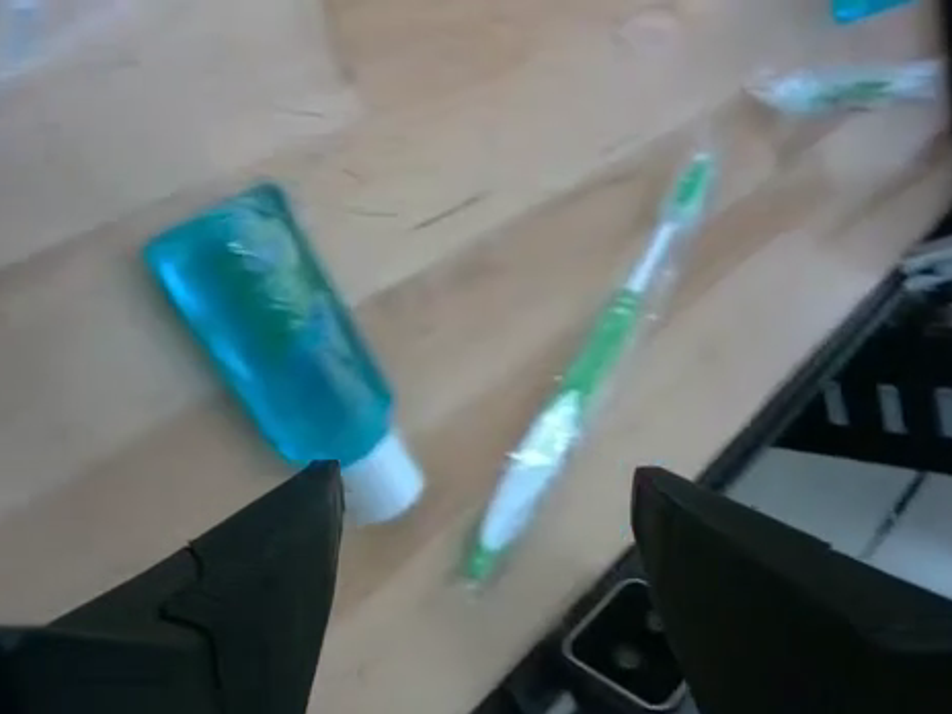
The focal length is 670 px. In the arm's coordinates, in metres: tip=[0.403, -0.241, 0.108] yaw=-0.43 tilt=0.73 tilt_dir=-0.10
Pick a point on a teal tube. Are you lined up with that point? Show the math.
Teal tube: pixel (273, 331)
Where the gripper would land if lowered vertically: (281, 425)
Offset right in the picture ≈ -0.004 m
Offset up in the picture ≈ 0.023 m
Picture right, in the arm's axes = (cos(yaw), sin(yaw)) = (cos(-0.43), sin(-0.43)) = (0.909, -0.417)
Picture up, in the arm's axes = (-sin(yaw), cos(yaw)) = (0.417, 0.909)
Move = offset right × picture right + offset up × picture up = -0.004 × (0.909, -0.417) + 0.023 × (0.417, 0.909) = (0.006, 0.023) m
New position = tip + move = (0.403, -0.241) + (0.006, 0.023) = (0.409, -0.218) m
Length of the move = √(0.006² + 0.023²) = 0.024 m
Lined up (within 0.02 m)? 0.024 ≥ 0.02, so no
